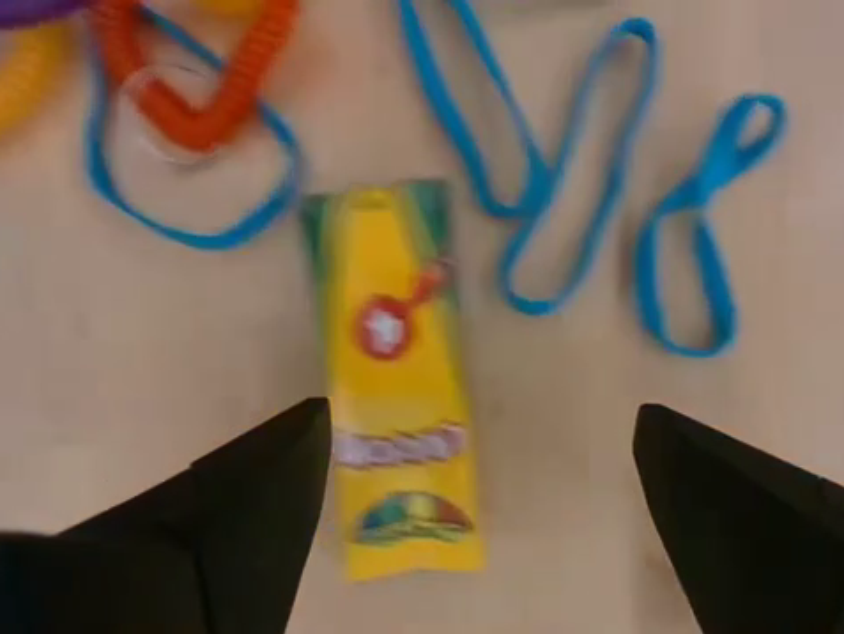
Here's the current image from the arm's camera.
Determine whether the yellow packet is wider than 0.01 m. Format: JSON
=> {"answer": true}
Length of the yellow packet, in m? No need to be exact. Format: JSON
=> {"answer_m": 0.09}
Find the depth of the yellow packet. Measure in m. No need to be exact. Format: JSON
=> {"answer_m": 0.12}
